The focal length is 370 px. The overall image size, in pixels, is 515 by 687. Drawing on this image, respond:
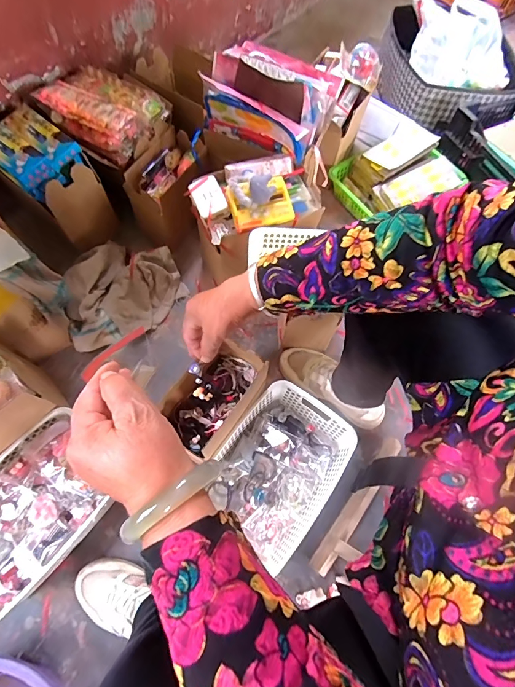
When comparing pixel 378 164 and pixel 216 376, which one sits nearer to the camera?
pixel 216 376

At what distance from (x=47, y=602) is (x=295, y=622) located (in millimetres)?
616

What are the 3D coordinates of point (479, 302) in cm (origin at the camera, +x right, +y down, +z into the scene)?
(18.6, -3.4, 30.8)

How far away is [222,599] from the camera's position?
20.7 centimetres

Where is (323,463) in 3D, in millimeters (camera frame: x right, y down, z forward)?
(126, 227, 697)

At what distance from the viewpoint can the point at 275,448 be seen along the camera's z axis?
27.66 inches

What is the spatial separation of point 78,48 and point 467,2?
3.602 feet

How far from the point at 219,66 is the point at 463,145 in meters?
0.687

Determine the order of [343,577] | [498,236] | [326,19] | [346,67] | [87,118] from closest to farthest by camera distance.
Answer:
[498,236] < [343,577] < [87,118] < [346,67] < [326,19]

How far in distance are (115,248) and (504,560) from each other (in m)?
0.903

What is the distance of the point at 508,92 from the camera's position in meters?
1.032

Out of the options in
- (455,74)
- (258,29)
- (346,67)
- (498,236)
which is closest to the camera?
(498,236)

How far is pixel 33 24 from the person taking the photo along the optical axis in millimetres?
787

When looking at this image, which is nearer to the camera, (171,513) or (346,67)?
(171,513)

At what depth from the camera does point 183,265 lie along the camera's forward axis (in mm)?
945

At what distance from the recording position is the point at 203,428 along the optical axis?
671 mm

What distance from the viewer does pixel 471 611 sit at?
0.624 ft

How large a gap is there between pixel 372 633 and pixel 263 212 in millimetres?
632

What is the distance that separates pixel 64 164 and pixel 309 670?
34.97 inches

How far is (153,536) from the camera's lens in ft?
0.728

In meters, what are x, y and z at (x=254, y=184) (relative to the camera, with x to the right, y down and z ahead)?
(-0.006, -0.289, 0.667)

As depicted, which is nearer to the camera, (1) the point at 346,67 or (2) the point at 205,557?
(2) the point at 205,557

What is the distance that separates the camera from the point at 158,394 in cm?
77.6
